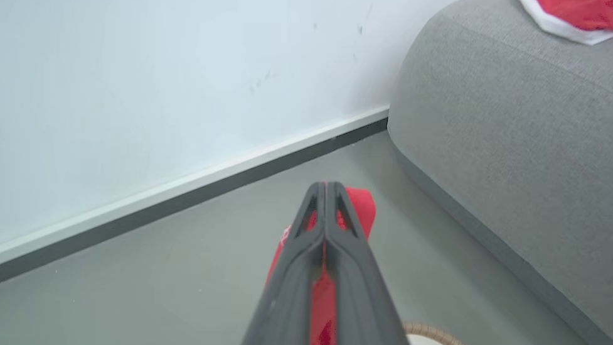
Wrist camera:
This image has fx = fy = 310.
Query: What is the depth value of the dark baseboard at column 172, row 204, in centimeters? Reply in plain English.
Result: The dark baseboard at column 172, row 204 has a depth from the camera of 54.8 cm.
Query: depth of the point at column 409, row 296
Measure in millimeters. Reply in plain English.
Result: From the viewpoint of this photo, the point at column 409, row 296 is 449 mm away.
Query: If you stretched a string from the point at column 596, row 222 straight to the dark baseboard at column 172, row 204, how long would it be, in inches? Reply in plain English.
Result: The actual distance between the point at column 596, row 222 and the dark baseboard at column 172, row 204 is close to 23.5 in.
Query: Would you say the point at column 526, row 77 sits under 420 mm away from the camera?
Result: Yes
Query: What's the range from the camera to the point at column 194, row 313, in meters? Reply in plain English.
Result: In camera coordinates, the point at column 194, row 313 has a depth of 0.440 m.
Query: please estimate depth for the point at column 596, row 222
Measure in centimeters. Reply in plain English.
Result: From the lens, the point at column 596, row 222 is about 28.0 cm away.
